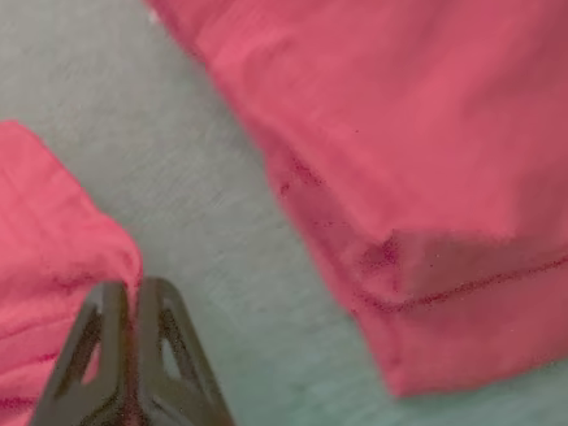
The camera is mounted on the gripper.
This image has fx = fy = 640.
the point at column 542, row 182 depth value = 14.3 centimeters.
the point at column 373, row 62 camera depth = 15.4 centimeters.
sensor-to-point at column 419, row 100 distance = 15.1 centimeters.
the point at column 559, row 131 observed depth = 14.8 centimeters.
